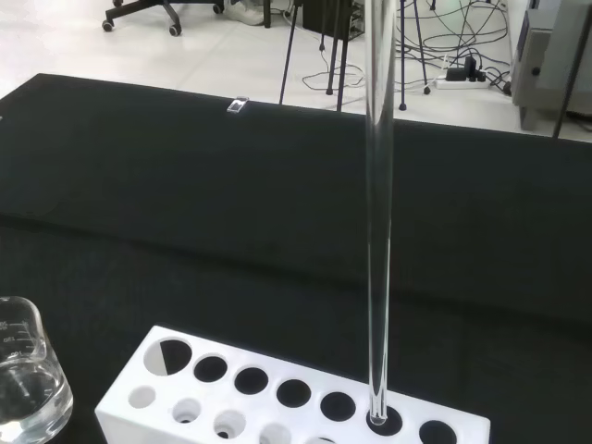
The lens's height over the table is 15.6 inches.
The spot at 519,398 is 0.0 inches above the table.
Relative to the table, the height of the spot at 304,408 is 3.5 inches.
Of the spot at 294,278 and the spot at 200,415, the spot at 294,278 is lower.
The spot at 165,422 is 3.6 inches above the table.
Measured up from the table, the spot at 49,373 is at 2.1 inches.
